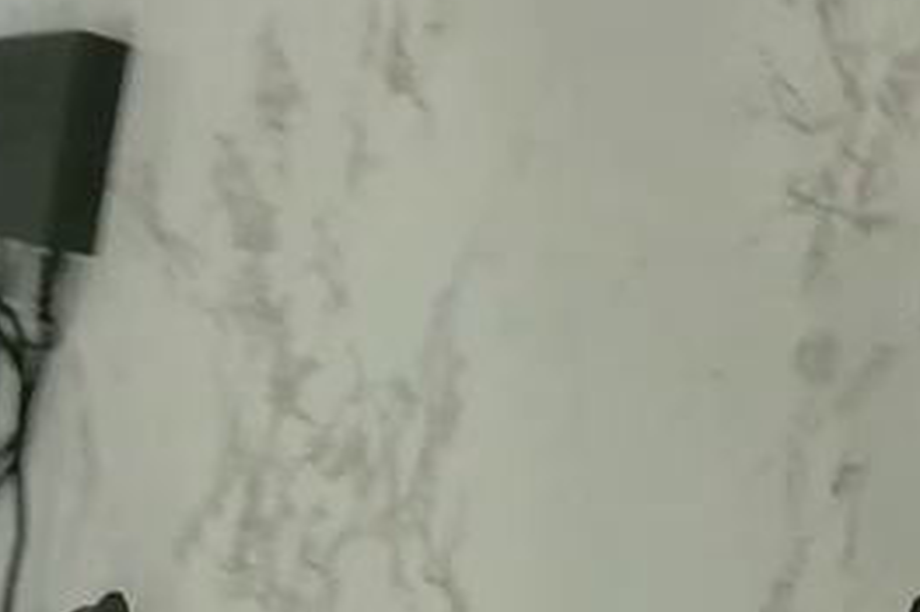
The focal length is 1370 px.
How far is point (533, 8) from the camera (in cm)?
41.4
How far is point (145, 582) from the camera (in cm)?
56.9
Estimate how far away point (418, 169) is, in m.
0.451
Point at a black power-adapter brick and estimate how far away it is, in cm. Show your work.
Pixel: (40, 96)
Edges: (14, 240), (51, 34)
Size in the image = √((51 − 14)² + (240 − 34)²) = 209 px
True size ≈ 9.7 cm
Distance from the camera = focal length × true size / size in the image = 1370 × 9.7 / 209 = 63.6 cm
